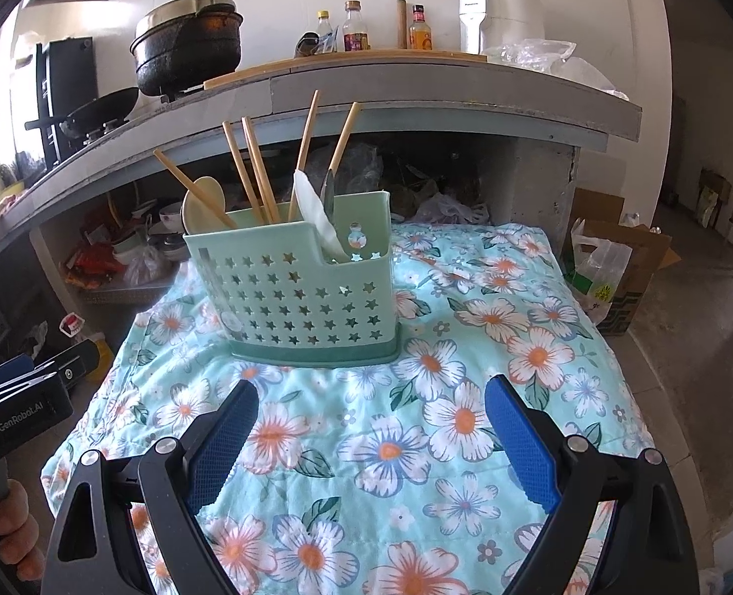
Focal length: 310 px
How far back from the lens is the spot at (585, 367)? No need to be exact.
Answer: Approx. 23 centimeters.
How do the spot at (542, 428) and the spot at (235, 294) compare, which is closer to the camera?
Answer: The spot at (542, 428).
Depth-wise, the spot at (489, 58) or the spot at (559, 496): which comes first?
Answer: The spot at (559, 496).
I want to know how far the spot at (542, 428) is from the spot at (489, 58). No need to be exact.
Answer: Approx. 64 centimeters.
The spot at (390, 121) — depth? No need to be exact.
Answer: Approx. 41 centimeters.
